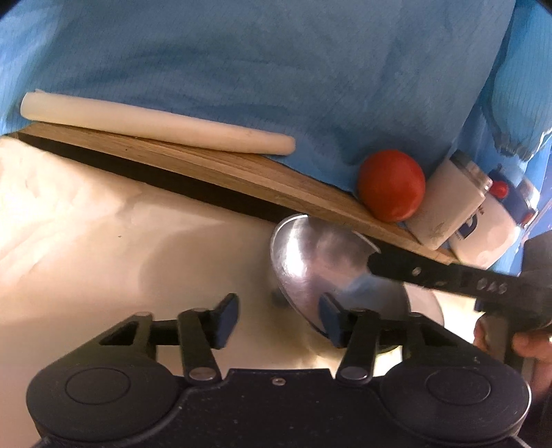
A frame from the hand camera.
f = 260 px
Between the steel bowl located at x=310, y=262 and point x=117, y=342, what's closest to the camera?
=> Point x=117, y=342 is nearer.
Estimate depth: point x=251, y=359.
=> 15.2 cm, roughly.
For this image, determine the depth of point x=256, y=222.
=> 24.2 cm from the camera.
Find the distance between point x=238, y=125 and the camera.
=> I'd say 21.0 cm.
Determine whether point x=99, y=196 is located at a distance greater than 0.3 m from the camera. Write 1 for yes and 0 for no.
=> 0
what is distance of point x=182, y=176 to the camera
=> About 20.1 cm.
